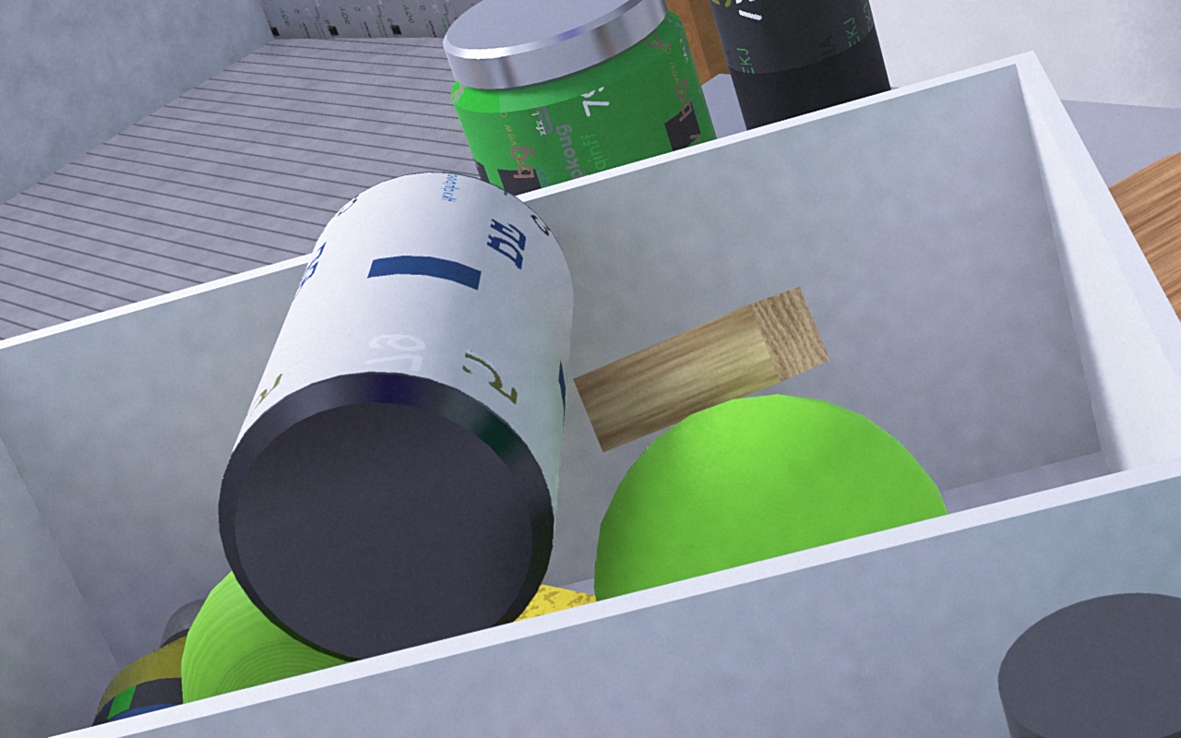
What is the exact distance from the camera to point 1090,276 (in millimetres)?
459

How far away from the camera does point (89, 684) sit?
57.1cm

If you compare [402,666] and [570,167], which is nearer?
[402,666]

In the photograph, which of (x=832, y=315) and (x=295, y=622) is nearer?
(x=295, y=622)

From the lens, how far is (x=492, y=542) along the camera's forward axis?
0.39 m

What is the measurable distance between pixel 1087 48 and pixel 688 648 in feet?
1.98

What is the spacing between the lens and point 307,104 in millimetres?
4203

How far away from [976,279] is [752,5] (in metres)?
0.27

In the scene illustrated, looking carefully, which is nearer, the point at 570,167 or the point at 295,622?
the point at 295,622

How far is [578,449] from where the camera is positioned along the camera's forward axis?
55.6 cm

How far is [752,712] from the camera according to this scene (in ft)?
1.17

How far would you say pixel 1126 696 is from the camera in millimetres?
247

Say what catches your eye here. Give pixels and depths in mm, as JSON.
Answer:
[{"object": "block", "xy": [701, 368], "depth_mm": 438}]

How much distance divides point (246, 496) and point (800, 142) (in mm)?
191

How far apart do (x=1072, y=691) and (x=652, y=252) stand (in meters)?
0.29

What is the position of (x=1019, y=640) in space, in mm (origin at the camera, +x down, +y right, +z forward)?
(35, 56, 263)

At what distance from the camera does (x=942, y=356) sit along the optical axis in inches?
21.30

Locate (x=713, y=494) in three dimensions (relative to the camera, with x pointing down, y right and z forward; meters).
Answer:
(0.025, 0.025, 0.403)
